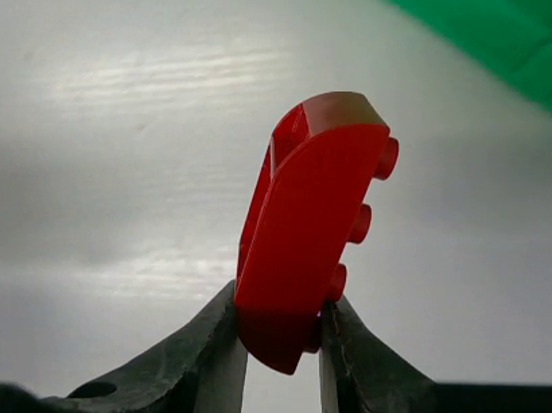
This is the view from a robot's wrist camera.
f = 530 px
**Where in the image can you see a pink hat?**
No pink hat in this image

**What distance is the red brick at (313, 225) from the camera at (centimeters)? Digits only.**
11.3

